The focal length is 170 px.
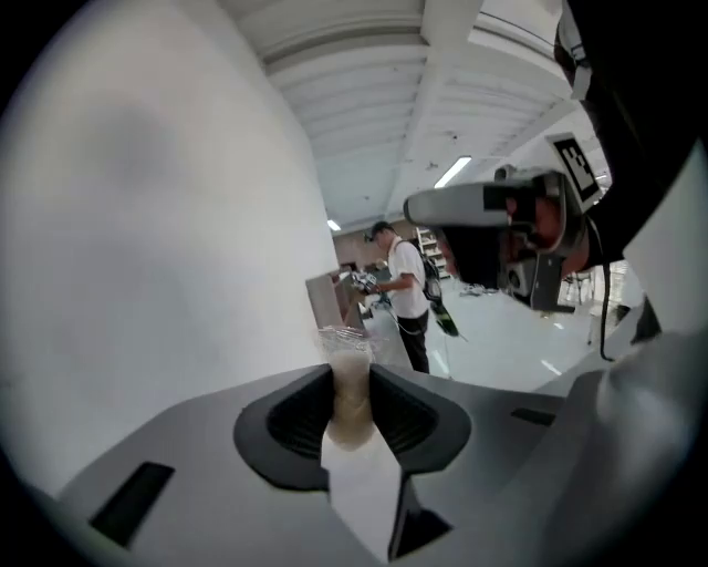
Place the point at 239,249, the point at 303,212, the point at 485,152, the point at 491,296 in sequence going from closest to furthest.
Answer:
the point at 239,249, the point at 303,212, the point at 485,152, the point at 491,296

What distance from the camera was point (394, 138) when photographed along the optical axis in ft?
5.751

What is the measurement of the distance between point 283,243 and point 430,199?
0.655 m

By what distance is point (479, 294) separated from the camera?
9.966 feet

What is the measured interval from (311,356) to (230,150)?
2.722ft

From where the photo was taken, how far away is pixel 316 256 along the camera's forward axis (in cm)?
107.2

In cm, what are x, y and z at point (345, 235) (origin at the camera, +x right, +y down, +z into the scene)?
(-21.4, -171.6, 567.6)

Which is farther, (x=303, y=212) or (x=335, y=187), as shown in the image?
(x=335, y=187)

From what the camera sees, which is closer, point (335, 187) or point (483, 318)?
point (483, 318)

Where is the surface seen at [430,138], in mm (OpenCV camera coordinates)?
(1012, -1866, 1615)

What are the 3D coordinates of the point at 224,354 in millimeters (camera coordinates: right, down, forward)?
(-270, 149, 287)

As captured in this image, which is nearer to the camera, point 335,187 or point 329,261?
point 329,261

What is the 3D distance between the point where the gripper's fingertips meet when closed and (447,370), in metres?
1.977

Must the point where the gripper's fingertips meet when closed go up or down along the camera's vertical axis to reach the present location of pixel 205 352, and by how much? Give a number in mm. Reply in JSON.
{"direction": "down", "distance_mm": 78}

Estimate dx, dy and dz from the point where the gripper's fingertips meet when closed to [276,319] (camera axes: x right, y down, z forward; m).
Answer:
(-0.254, 0.060, 0.399)

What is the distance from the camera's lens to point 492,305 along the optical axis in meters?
2.434

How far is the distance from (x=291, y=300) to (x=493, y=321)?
276.2cm

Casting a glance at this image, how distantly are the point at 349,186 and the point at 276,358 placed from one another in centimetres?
330.1

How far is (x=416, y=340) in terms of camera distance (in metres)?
1.303

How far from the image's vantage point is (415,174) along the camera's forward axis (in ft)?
8.497

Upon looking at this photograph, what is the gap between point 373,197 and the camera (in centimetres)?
381.4

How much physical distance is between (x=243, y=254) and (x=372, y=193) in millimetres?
3771

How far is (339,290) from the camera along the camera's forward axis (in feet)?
3.599

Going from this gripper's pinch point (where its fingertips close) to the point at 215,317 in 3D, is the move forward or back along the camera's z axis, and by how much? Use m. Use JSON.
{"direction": "forward", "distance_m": 0.180}

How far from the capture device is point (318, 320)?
2.685ft

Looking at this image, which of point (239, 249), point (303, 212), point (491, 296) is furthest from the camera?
point (491, 296)

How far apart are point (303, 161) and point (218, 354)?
1.463m
